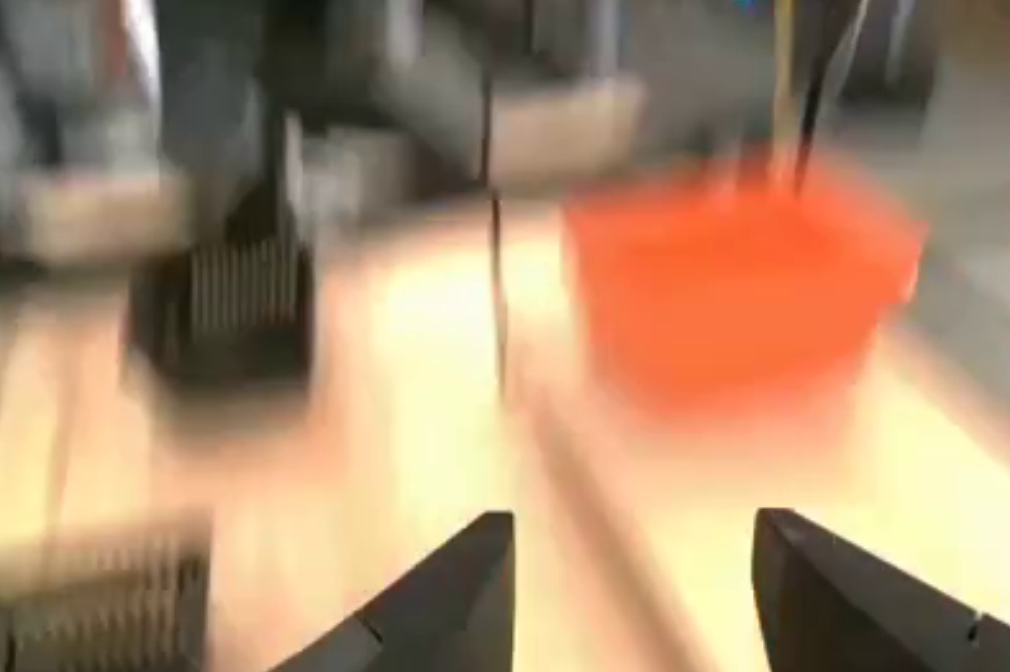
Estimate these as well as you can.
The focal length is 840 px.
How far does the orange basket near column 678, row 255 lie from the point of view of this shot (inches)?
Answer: That's 18.0in.
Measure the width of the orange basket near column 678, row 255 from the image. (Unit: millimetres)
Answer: 165mm or so.
